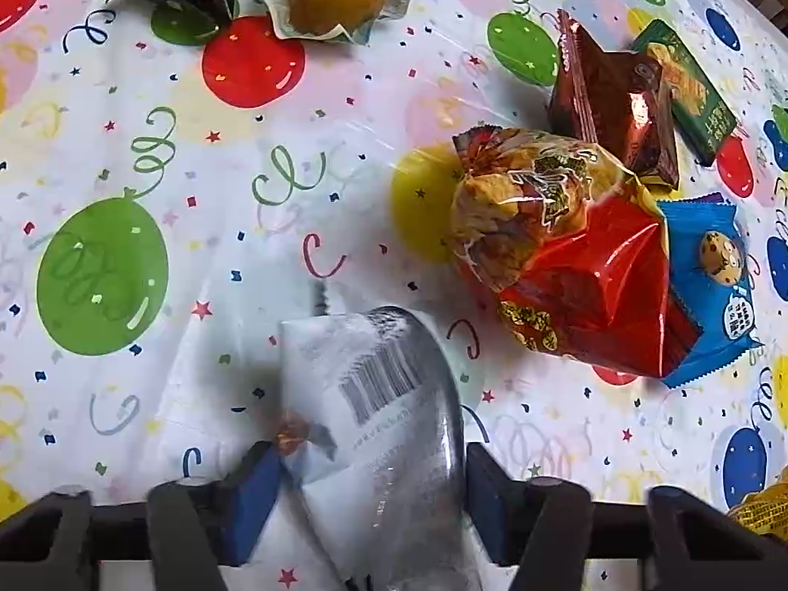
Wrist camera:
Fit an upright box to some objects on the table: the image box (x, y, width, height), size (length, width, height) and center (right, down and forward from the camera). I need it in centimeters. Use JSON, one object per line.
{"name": "red snack bag", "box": [450, 126, 250, 252], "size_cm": [8.8, 5.1, 6.7], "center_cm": [4.8, -1.1, 18.3]}

